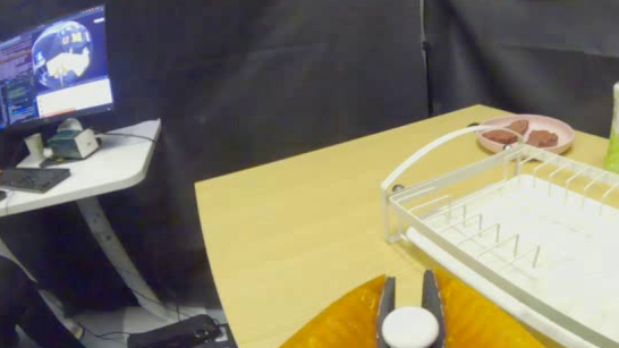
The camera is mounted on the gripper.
distance from the dish rack @ (585, 261) to the worktop @ (289, 226) is roughly 362 mm
Between the pink dish @ (534, 126) and the dish rack @ (585, 261), the one closer to the camera is the dish rack.
Of the spot at (471, 25) and the amber plate @ (345, 338), the one farther from the camera is the spot at (471, 25).
Between the pink dish @ (534, 126) and the white spoon @ (410, 330), the distance is 780 mm.
The nearer to the camera, of the worktop @ (289, 226) and the spot at (116, 220), is the worktop @ (289, 226).
The distance from the camera to the white spoon @ (410, 330) is 92 mm.
The spot at (240, 78) sits 944 mm from the camera.
The depth of the spot at (179, 213) is 1057 mm.
